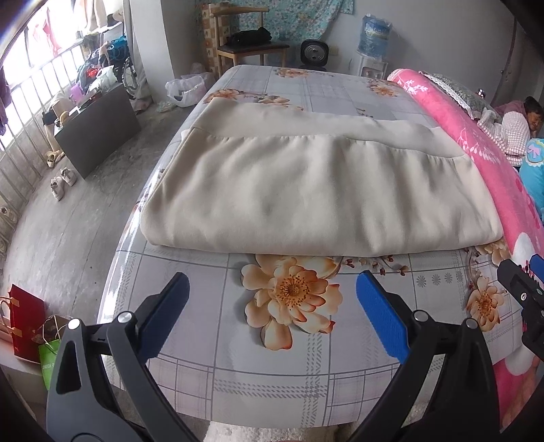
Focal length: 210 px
Question: Find the distance between the floral worktop at <306, 356> and point <228, 311>.
A. 256 mm
B. 81 mm
C. 144 mm
Answer: B. 81 mm

Question: Tell me the distance from the viewpoint to the floral worktop at <306, 356>.
A. 151 mm
B. 288 mm
C. 1041 mm
D. 547 mm
Answer: A. 151 mm

Question: How distant is point <219, 51> from the folded beige garment at <306, 190>?
A. 13881 mm
B. 6547 mm
C. 3088 mm
D. 1456 mm
Answer: D. 1456 mm

Question: I want to know how far point <219, 51> is from the camera.
A. 1707 mm
B. 1065 mm
Answer: B. 1065 mm

Question: Of the two, point <228, 311> and point <265, 170>, which is closest to the camera?
A. point <265, 170>
B. point <228, 311>
Answer: B. point <228, 311>

Question: For point <331, 125> and point <340, 177>, which is farther from the camera?
A. point <340, 177>
B. point <331, 125>
Answer: B. point <331, 125>

Question: Not the pixel distance, the real one: how far is point <354, 172> from point <445, 177>?
A. 175 mm
B. 107 mm
C. 66 mm
Answer: A. 175 mm

